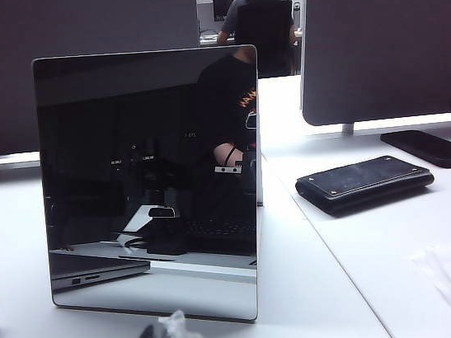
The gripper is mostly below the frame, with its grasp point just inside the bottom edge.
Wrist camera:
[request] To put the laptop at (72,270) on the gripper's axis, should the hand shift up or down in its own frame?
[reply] down
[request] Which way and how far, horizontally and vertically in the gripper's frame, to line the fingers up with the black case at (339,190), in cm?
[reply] right by 19, down by 18
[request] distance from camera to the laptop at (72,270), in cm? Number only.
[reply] 35
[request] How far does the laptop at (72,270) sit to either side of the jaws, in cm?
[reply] left by 11
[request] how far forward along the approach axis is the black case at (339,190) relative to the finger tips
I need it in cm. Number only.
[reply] 35
